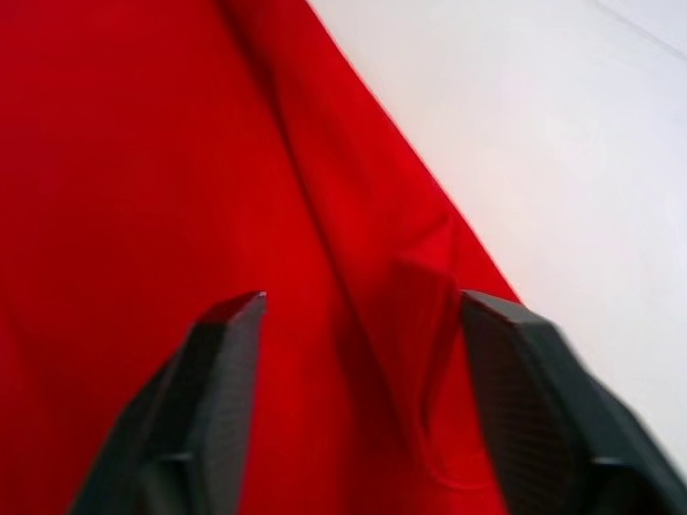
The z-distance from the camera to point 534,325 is 2.9 in.
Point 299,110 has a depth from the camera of 7.1 in.
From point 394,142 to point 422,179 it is 0.8 in.
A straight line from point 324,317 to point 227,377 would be 2.4 in long.
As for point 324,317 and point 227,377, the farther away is point 324,317.
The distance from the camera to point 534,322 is 2.9 in.
